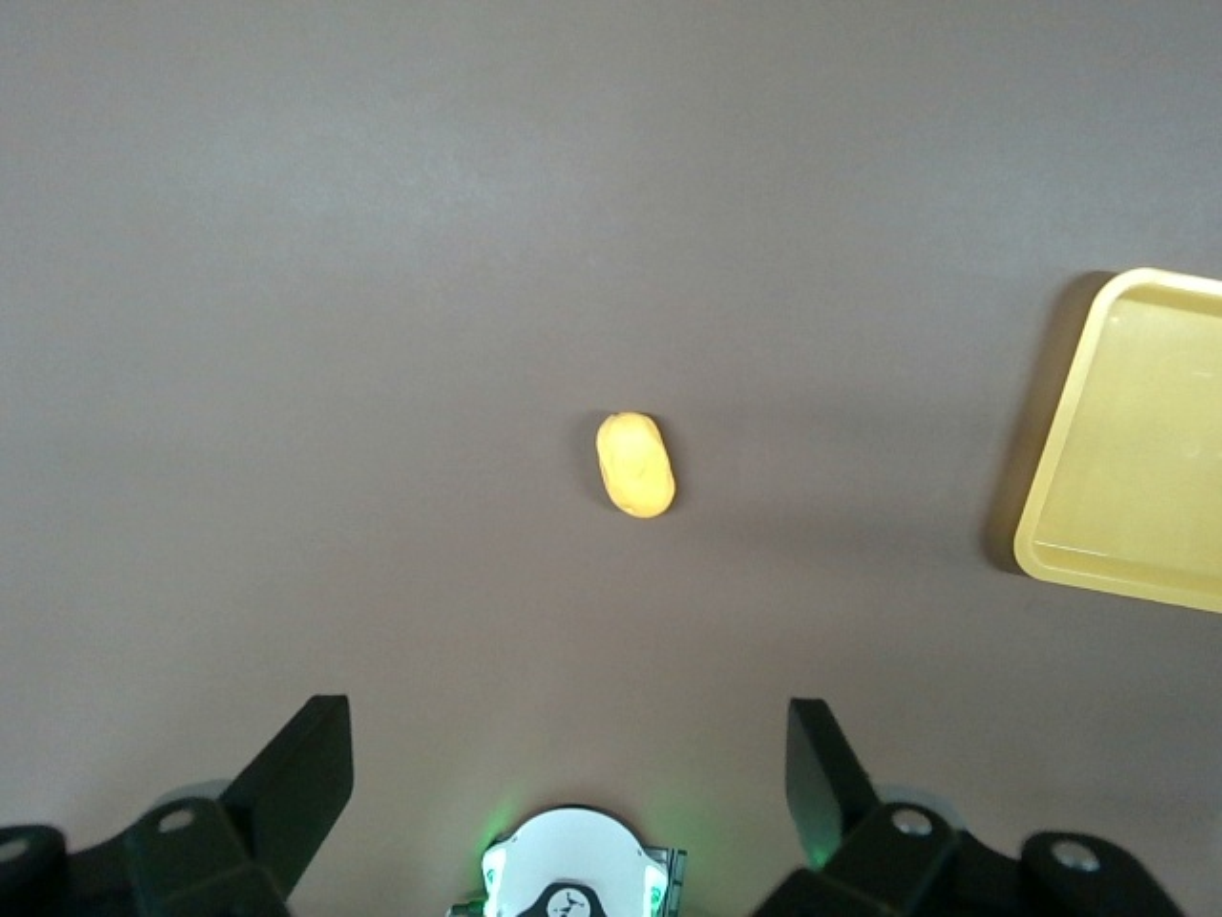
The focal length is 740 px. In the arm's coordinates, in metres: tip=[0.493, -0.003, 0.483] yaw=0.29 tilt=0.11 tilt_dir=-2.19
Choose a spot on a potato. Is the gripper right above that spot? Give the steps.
Potato: at (634, 465)
Going straight down, the gripper lands at: (649, 463)
Offset right in the picture ≈ -0.011 m
Offset up in the picture ≈ -0.001 m
Picture right, in the arm's axes = (cos(yaw), sin(yaw)) = (cos(0.29), sin(0.29)) = (0.958, 0.286)
Picture up, in the arm's axes = (-sin(yaw), cos(yaw)) = (-0.286, 0.958)
Move = offset right × picture right + offset up × picture up = -0.011 × (0.958, 0.286) + (-0.001) × (-0.286, 0.958) = (-0.010, -0.004) m
Target = tip + move = (0.493, -0.003) + (-0.010, -0.004) = (0.483, -0.007) m
Length of the move = √((-0.010)² + (-0.004)²) = 0.011 m
Lined up (within 0.02 m)? 0.011 < 0.02, so yes
